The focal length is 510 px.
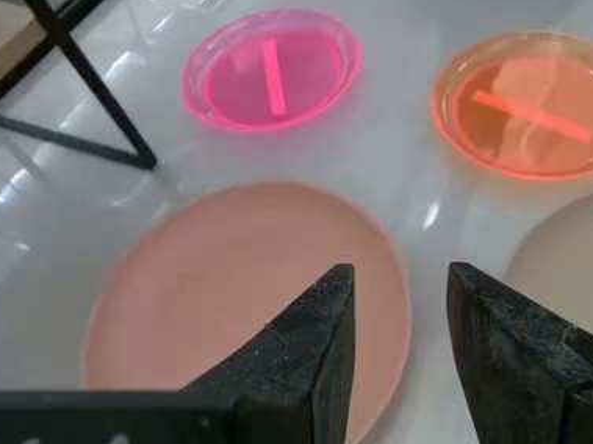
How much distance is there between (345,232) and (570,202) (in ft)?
0.47

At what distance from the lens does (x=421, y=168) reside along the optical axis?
0.36m

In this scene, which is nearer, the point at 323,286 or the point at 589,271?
the point at 323,286

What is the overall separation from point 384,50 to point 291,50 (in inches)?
3.35

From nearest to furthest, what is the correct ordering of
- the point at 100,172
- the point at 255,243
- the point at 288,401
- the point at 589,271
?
the point at 288,401, the point at 589,271, the point at 255,243, the point at 100,172

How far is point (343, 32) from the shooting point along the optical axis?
18.02 inches

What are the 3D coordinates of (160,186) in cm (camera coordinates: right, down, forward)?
(-10.4, -2.8, 40.6)

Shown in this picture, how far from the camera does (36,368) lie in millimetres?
340

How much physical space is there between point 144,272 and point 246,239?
0.07 meters

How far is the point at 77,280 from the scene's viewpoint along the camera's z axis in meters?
0.37

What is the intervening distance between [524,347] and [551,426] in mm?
10

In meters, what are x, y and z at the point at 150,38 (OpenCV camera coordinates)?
(-0.144, -0.184, 0.520)

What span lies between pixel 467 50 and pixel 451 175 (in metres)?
0.13

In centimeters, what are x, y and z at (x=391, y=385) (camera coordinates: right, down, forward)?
(5.0, 8.5, 26.1)

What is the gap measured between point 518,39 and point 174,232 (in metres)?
0.32

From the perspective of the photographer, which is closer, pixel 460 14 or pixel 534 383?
pixel 534 383

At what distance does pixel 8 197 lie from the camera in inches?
16.99

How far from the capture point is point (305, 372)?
6.3 centimetres

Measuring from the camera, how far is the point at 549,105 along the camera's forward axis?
1.209 feet

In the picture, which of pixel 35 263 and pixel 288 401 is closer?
pixel 288 401

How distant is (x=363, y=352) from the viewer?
287 mm

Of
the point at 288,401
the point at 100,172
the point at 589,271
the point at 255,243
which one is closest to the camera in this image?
the point at 288,401

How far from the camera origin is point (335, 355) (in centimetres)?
7.5
